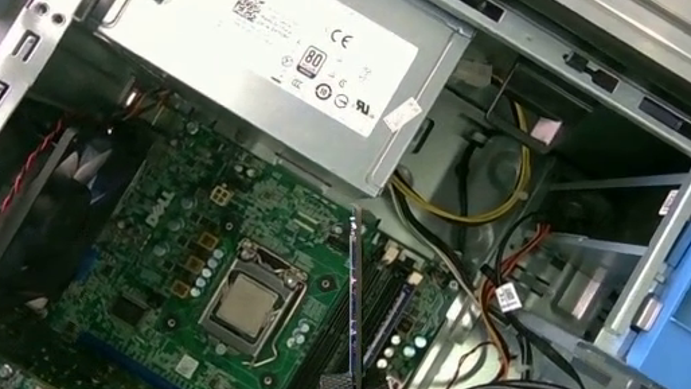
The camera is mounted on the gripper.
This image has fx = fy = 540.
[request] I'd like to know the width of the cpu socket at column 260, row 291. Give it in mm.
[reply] About 50 mm, judging by the image.
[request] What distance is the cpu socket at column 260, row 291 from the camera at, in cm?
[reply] It's 35.0 cm away.
